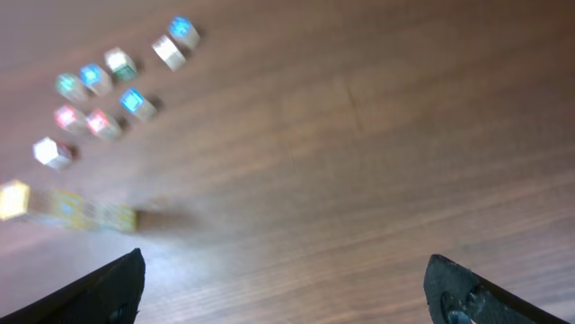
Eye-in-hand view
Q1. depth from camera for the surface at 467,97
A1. 36.7 centimeters.

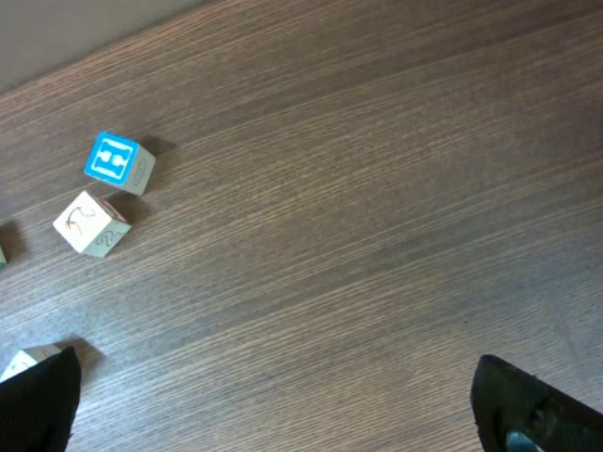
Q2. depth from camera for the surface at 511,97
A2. 28.7 centimeters.

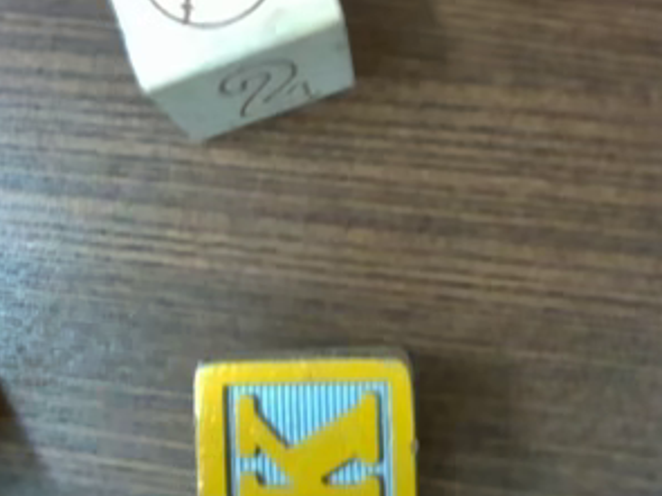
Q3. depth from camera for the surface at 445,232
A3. 12.9 centimeters.

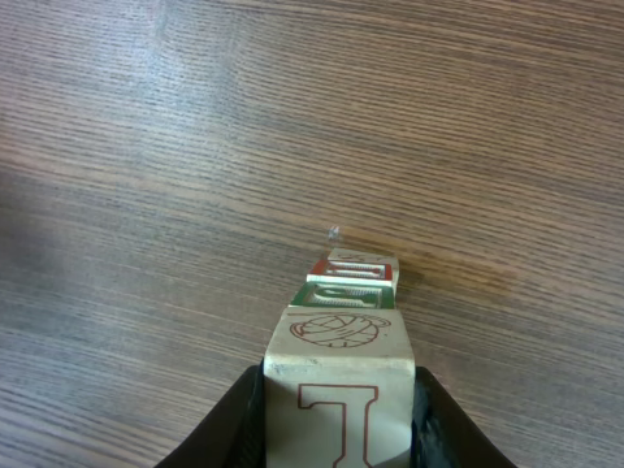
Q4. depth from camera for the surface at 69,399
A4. 24.0 centimeters.

